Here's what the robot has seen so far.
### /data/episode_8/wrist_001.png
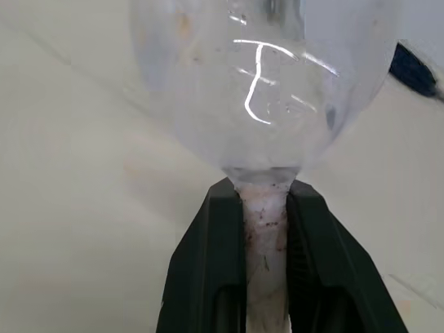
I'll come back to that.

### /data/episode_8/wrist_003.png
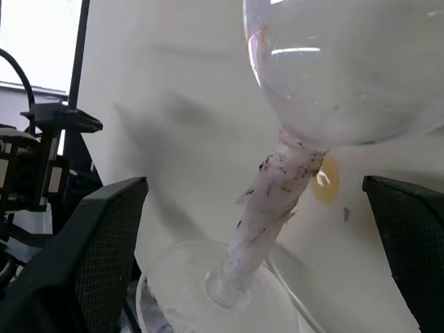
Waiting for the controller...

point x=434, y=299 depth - 0.069 m
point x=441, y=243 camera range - 0.067 m
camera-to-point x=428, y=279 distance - 0.072 m
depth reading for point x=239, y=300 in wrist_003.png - 0.131 m
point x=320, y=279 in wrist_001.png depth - 0.060 m
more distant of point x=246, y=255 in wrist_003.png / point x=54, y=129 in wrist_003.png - point x=54, y=129 in wrist_003.png
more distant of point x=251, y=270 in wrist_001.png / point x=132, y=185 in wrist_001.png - point x=132, y=185 in wrist_001.png
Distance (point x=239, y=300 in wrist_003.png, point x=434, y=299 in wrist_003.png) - 0.077 m
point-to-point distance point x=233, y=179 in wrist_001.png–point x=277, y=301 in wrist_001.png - 0.030 m
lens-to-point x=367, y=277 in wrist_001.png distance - 0.062 m
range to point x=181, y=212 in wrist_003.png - 0.241 m
